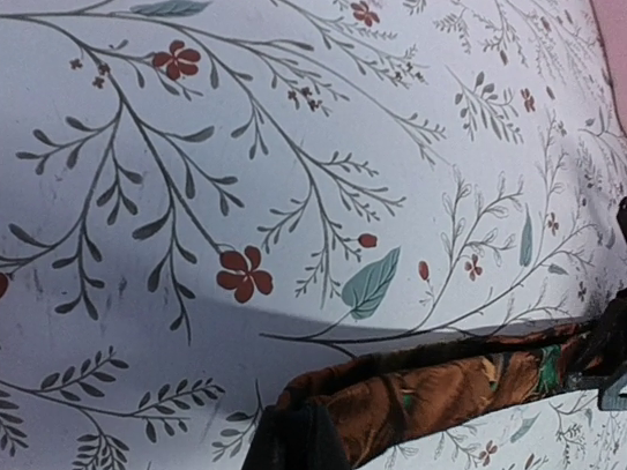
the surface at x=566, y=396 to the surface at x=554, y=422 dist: 2.0 cm.
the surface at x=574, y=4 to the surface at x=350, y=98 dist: 35.4 cm.
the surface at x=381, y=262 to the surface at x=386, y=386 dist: 4.7 cm.
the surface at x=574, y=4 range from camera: 30.1 cm.
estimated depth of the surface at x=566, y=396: 21.8 cm.
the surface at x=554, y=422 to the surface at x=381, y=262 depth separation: 6.0 cm.
